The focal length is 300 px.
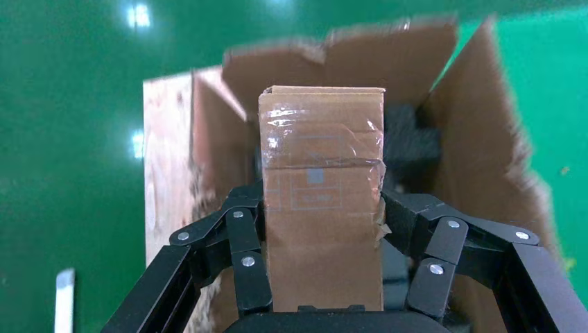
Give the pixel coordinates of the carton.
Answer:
(479, 153)

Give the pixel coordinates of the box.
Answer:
[322,153]

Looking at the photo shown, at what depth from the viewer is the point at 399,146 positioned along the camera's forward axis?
1.346 feet
